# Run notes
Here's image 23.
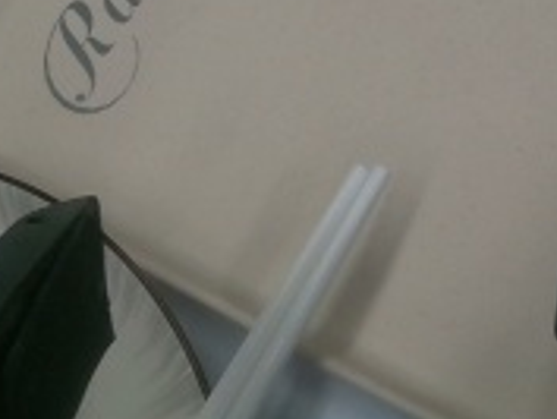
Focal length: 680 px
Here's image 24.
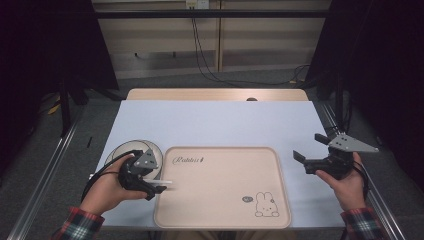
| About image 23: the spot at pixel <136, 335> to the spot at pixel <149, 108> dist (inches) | 2.6 |
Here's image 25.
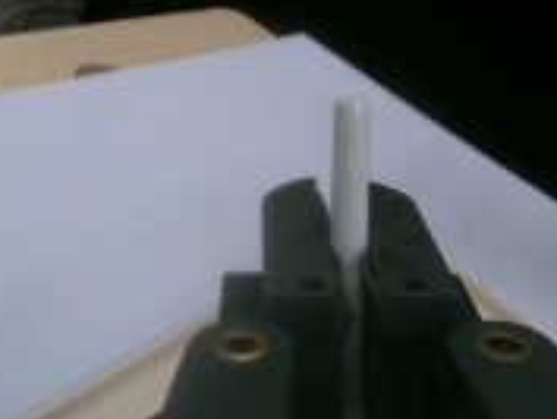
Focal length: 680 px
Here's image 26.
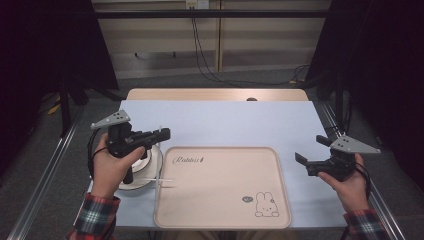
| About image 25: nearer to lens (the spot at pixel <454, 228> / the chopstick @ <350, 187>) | chopstick @ <350, 187> |
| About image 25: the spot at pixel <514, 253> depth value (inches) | 21.0 |
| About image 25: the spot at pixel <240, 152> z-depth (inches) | 20.2 |
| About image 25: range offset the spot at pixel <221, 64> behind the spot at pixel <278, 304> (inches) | 21.2 |
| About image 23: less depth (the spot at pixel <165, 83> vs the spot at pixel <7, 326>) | spot at pixel <7, 326> |
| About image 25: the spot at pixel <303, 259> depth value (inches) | 3.4 |
